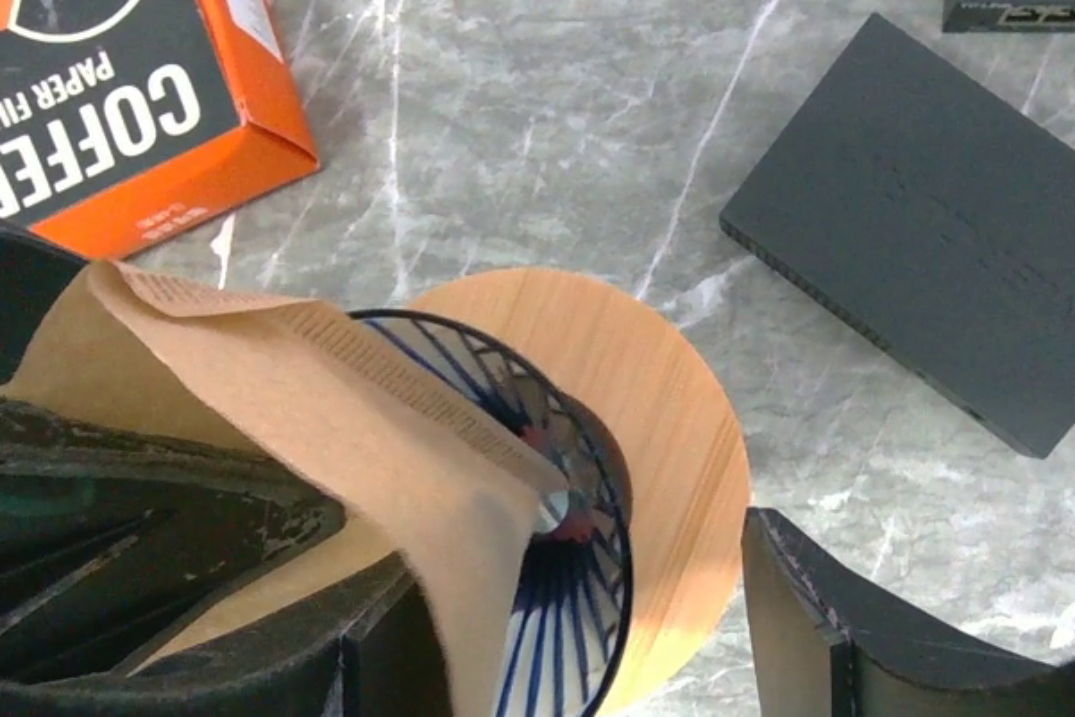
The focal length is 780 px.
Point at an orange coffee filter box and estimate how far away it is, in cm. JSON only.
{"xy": [108, 108], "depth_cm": 31.7}
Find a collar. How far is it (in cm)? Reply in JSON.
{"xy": [680, 430], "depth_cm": 19.7}
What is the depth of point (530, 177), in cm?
34.8
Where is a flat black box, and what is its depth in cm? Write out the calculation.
Location: (966, 233)
Edges: (880, 350), (1043, 130)
Span in the image = √((1043 − 880)² + (350 − 130)²) = 274 px
Real span ≈ 10.2 cm
Depth = focal length × real span ÷ span in the image = 780 × 10.2 ÷ 274 = 29.0 cm
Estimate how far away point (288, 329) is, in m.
0.13
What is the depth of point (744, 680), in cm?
33.9
